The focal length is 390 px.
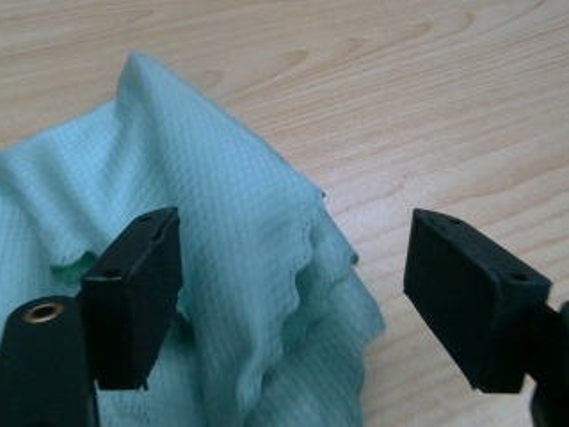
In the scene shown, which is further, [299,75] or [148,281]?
[299,75]

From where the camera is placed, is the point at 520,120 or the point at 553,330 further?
the point at 520,120

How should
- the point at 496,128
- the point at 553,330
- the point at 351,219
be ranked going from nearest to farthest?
1. the point at 553,330
2. the point at 351,219
3. the point at 496,128

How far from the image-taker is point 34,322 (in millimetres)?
59

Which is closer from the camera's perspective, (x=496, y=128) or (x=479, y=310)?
(x=479, y=310)

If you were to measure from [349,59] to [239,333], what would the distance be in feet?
0.552

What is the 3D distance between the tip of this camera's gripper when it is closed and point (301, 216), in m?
0.008

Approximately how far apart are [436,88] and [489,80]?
3.3 centimetres

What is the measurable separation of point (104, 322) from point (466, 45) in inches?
9.65

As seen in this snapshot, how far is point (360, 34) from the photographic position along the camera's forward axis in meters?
0.226

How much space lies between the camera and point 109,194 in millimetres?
115

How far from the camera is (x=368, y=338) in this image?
10.9 centimetres

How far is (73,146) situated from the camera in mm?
131

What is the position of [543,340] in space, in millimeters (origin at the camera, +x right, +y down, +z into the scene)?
(44, 22, 69)

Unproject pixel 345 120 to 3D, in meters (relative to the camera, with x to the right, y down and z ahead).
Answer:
(0.029, -0.045, 0.188)

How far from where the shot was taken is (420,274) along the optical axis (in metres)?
0.097

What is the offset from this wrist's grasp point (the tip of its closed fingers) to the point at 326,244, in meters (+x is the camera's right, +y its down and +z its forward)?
(0.011, 0.002, 0.006)

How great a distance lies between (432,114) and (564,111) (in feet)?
0.238

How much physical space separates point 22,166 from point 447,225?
14.1cm

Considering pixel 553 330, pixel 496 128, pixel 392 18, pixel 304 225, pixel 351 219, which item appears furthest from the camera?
pixel 392 18

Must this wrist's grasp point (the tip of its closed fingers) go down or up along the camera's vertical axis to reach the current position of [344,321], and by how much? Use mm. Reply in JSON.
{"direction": "down", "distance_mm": 23}

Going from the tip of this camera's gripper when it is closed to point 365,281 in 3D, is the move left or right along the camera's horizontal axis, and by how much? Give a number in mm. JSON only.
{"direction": "right", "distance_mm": 28}

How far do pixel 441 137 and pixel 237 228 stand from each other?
0.126 metres

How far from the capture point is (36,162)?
0.135 metres

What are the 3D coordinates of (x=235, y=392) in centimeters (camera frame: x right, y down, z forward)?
(-1.2, 4.4, 9.4)

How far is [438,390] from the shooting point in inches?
5.03

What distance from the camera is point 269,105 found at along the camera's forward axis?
7.35 inches
